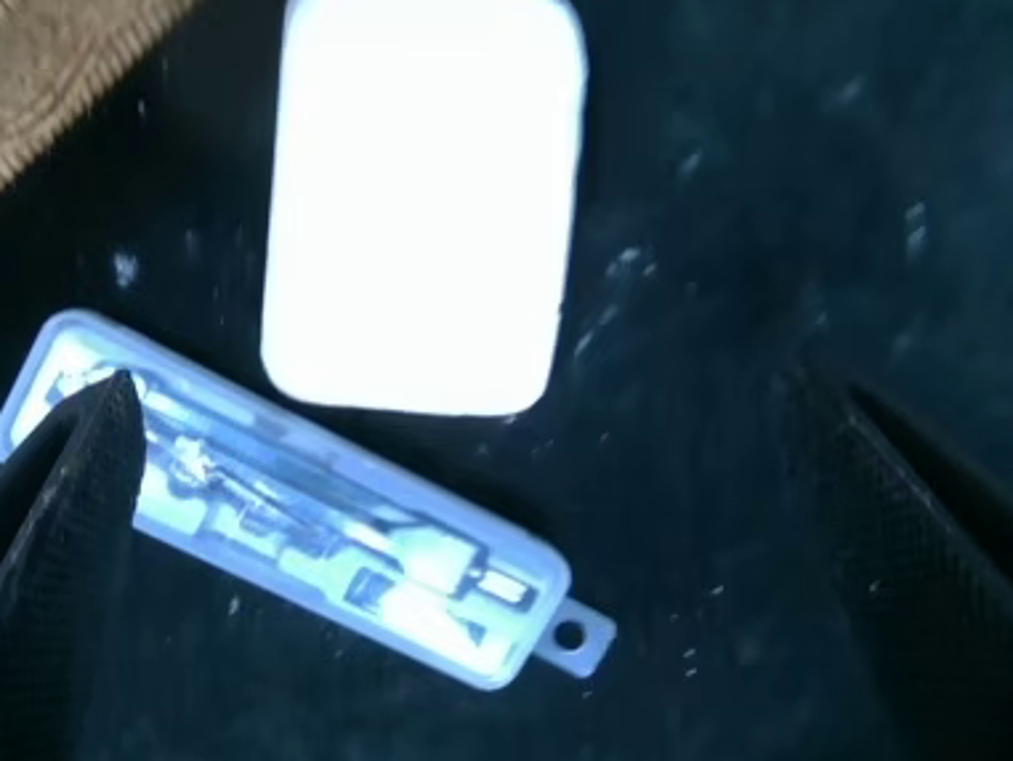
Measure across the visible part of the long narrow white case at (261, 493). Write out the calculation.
Physical span ≈ 14.7 cm
Edges: (19, 372), (597, 661)
Span in the image = √((597 - 19)² + (661 - 372)²) = 646 px
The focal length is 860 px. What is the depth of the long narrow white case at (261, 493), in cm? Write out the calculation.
Distance = focal length · physical span / span in the image = 860 · 14.7 / 646 = 19.6 cm
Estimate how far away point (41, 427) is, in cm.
10.2
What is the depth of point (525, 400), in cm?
17.8
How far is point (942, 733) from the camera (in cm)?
8.7
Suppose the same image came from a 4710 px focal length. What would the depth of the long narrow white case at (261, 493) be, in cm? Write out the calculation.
Distance = focal length · physical span / span in the image = 4710 · 14.7 / 646 = 107.2 cm
